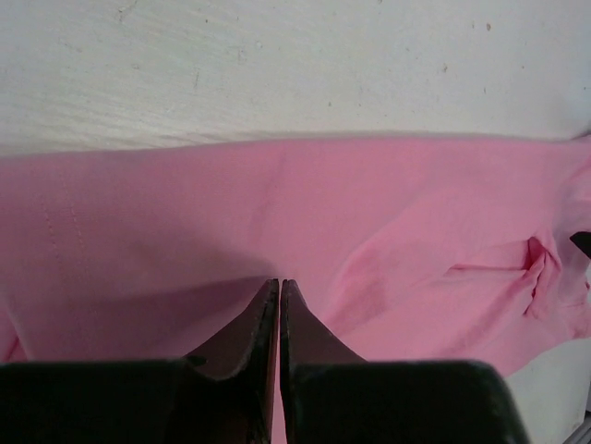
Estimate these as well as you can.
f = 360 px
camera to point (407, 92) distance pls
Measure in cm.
22.7 centimetres
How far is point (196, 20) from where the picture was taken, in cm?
14.2 centimetres
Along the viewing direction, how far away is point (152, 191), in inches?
5.4 inches
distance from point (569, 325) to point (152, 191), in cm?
54.0 centimetres
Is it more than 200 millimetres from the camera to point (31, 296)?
no
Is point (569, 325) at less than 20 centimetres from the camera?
no
